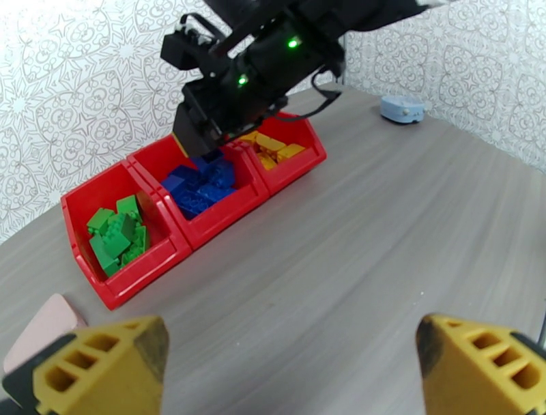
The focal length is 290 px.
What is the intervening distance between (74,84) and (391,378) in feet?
2.079

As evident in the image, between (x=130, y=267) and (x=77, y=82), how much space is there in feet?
1.245

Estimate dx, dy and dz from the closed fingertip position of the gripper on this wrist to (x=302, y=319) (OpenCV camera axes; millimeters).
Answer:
(13, 69, 171)

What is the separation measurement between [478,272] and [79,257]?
17.72 inches

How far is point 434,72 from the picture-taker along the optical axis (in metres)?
0.609

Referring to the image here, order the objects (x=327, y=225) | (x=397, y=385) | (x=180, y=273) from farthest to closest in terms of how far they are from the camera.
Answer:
(x=327, y=225) → (x=180, y=273) → (x=397, y=385)

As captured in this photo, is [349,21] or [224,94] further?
[224,94]

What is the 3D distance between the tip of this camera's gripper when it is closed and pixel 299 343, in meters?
0.174

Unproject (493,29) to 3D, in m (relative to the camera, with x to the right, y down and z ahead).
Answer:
(0.480, -0.394, 0.420)

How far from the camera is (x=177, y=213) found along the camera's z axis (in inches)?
11.53

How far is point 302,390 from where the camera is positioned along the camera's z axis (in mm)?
204

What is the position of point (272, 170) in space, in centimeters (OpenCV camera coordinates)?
(-1.8, -3.6, 37.2)

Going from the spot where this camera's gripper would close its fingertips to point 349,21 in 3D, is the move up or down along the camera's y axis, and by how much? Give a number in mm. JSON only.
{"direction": "up", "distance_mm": 164}

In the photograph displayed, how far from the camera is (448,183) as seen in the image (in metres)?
0.411

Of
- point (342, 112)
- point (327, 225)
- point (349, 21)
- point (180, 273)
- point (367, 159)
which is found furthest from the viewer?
point (342, 112)

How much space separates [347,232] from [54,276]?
42.2cm

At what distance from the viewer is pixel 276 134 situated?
469 millimetres

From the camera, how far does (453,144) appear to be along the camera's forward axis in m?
0.509

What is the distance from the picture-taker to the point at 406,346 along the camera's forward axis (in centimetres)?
22.7

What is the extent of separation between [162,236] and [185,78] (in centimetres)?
36.5

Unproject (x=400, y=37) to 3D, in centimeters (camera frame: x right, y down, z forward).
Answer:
(30.8, -43.5, 63.1)

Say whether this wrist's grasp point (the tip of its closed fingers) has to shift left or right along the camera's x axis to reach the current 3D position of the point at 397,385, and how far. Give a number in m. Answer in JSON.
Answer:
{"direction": "right", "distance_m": 0.097}

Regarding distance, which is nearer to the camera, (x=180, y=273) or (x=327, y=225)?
(x=180, y=273)

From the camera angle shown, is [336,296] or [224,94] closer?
[224,94]

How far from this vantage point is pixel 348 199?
15.43 inches

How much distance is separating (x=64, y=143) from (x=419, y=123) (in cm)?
74.8

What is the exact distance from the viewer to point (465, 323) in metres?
0.075
